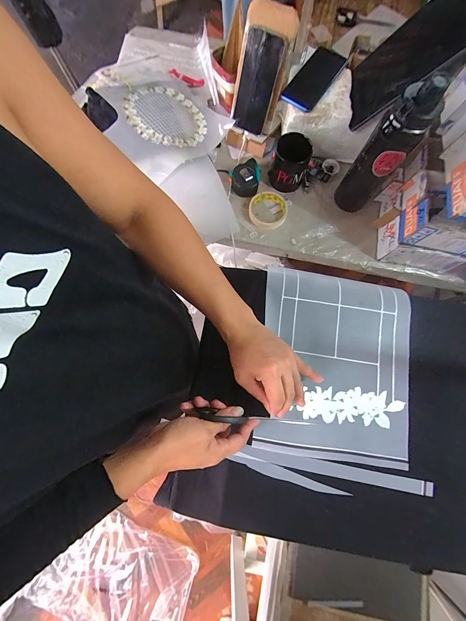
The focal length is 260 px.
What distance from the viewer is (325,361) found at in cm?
44.0

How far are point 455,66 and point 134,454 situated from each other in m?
0.78

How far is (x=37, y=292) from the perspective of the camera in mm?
183

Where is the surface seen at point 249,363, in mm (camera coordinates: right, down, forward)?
(22, 71, 349)

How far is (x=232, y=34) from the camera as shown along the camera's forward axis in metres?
0.63

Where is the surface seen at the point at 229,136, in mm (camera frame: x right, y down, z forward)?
(-10, -455, 683)

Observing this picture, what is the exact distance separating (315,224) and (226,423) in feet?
1.71

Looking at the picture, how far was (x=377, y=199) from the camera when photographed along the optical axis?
66.0 cm

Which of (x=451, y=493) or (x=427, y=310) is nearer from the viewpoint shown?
(x=451, y=493)

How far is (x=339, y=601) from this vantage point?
44.9 cm

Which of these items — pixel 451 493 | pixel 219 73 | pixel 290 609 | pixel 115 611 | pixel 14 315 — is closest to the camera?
pixel 14 315

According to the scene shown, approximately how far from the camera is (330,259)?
64.1cm

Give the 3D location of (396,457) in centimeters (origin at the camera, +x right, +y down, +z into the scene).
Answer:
(25.6, 23.1, 41.1)

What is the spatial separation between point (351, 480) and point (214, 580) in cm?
124.1

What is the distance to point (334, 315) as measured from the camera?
1.493 ft

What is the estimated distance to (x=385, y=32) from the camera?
0.86 metres

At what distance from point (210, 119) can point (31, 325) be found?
700mm

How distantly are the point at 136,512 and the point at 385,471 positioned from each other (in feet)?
4.16

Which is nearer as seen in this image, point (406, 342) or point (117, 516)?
point (406, 342)

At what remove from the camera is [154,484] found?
1.22 metres

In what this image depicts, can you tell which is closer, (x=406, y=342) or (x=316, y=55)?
(x=406, y=342)

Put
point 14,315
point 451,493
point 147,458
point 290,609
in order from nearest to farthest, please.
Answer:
point 14,315 < point 147,458 < point 451,493 < point 290,609

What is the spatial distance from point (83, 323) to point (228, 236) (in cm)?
47.1
